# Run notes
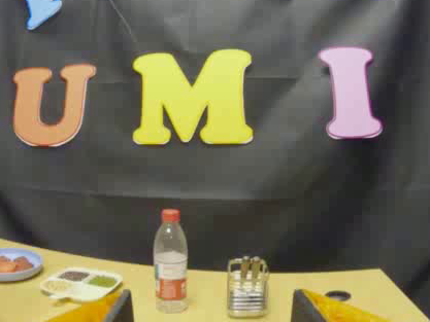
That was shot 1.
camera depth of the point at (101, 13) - 99.4cm
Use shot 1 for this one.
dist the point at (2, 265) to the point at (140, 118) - 63.1cm
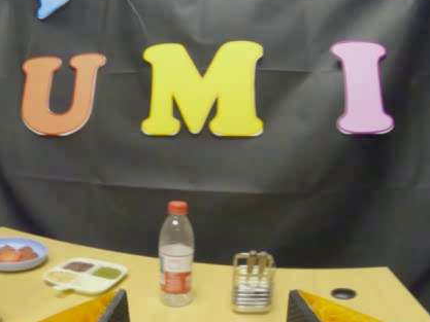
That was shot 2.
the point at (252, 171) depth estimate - 93.4cm
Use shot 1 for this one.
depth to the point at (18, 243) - 95.7cm
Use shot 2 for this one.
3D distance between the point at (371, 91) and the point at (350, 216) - 42.3cm
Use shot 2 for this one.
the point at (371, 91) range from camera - 87.3cm
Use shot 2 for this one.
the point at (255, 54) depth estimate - 93.1cm
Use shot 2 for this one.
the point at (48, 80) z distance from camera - 100.6cm
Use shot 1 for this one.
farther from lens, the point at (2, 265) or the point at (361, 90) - The point at (361, 90)
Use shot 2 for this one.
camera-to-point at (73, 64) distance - 100.0cm
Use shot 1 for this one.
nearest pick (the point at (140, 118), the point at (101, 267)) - The point at (101, 267)
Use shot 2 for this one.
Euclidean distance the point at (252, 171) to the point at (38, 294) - 66.1cm
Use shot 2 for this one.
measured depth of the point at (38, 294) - 53.6cm
